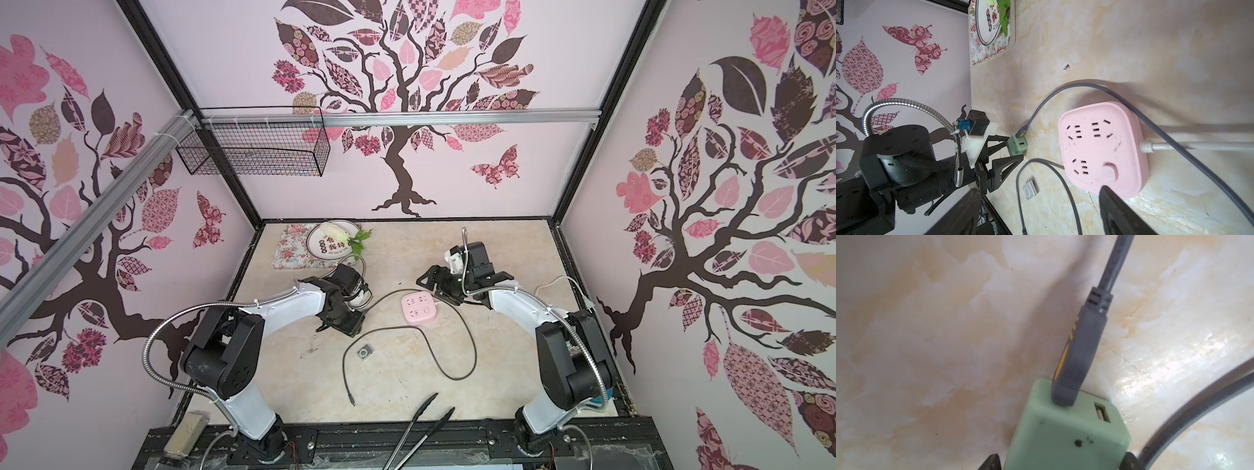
Work out how far left or right the mint-green charger cube located at (1066, 439) is from the claw. (Unit: centimetres) Number only. Use signs: + is right. Answer: 0.3
Which side of the fingers is the grey USB plug located at (1077, 352) on, and how far over? (Unit: centimetres) Number only. Use signs: + is right. Answer: 0.6
As seen by the hand camera, should the hand move up or down to line up on the mint-green charger cube located at (1066, 439)? Answer: up
In the tool frame, what's the up-or-down component of the offset to the grey USB plug located at (1077, 352) from the tool axis? (Unit: centimetres) Number only. Positive means up. Answer: 5.6
